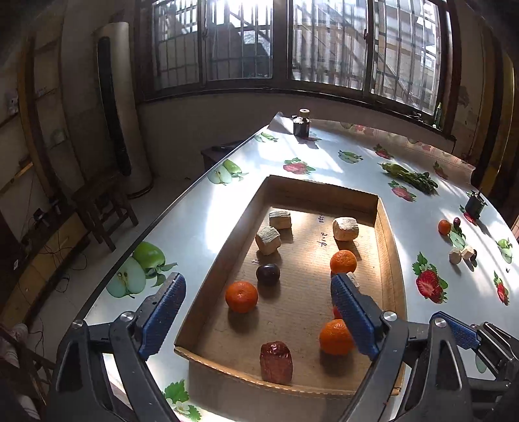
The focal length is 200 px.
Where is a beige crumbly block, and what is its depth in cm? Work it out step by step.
Location: (267, 238)
Endpoints: (262, 228), (274, 251)
Size in pixels = √((274 - 262)² + (251 - 228)²) = 26 px
Real size ≈ 3.2 cm
Depth = focal length · real size / size in pixels = 200 · 3.2 / 26 = 24.6 cm
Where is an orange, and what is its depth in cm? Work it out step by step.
Location: (240, 295)
Endpoints: (225, 297), (258, 297)
Size in pixels = 258 - 225 = 33 px
Real size ≈ 3.3 cm
Depth = focal length · real size / size in pixels = 200 · 3.3 / 33 = 20.0 cm
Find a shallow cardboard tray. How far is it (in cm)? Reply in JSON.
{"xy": [224, 340], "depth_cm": 16.9}
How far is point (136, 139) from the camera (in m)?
1.475
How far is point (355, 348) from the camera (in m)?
0.155
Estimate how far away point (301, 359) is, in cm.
15.3
